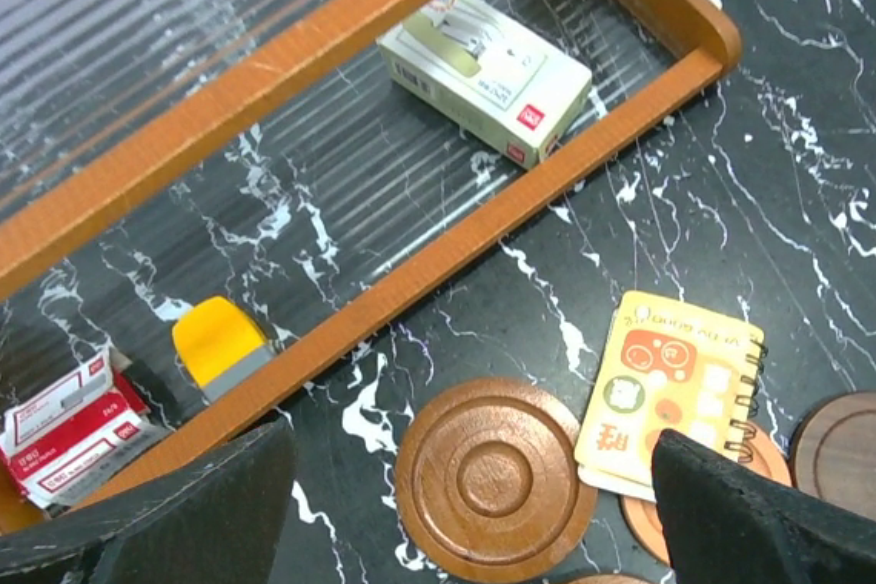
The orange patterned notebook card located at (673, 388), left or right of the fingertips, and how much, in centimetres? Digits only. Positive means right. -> 10.5
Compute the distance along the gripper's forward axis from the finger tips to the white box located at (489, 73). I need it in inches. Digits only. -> 10.3
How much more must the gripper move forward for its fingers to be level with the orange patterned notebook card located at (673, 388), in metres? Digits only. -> 0.116
